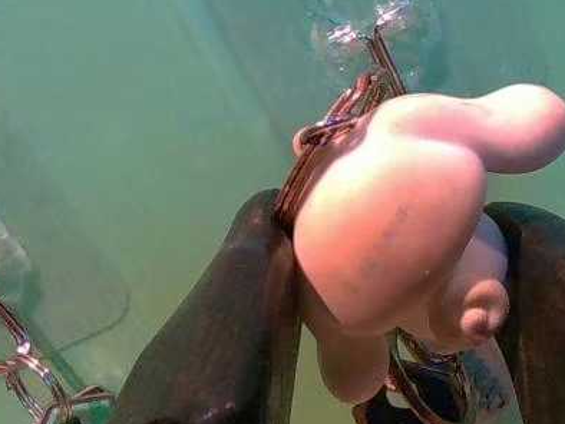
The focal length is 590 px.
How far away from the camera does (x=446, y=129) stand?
7.5cm

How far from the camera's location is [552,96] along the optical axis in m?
0.077

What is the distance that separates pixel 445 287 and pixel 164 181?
2.89 inches

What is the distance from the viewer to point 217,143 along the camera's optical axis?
5.00 inches

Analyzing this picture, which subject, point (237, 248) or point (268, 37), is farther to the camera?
point (268, 37)

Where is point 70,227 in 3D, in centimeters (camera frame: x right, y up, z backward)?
(-4.7, -0.3, -13.7)

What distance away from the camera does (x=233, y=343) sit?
6.6cm

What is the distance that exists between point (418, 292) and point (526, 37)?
0.219ft

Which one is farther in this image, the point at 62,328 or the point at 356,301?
the point at 62,328

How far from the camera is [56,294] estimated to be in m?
0.144

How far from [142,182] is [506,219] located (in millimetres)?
79

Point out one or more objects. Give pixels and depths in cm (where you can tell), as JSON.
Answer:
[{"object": "pink charm", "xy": [407, 208], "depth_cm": 7.2}, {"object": "key ring", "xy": [329, 128]}]

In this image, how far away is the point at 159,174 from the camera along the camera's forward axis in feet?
0.429

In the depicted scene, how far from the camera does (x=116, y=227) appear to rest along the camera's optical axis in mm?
136

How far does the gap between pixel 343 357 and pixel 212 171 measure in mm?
56

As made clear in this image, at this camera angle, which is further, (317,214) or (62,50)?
(62,50)

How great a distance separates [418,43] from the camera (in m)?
0.115

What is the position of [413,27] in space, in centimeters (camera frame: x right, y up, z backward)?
(2.6, 3.7, -11.4)
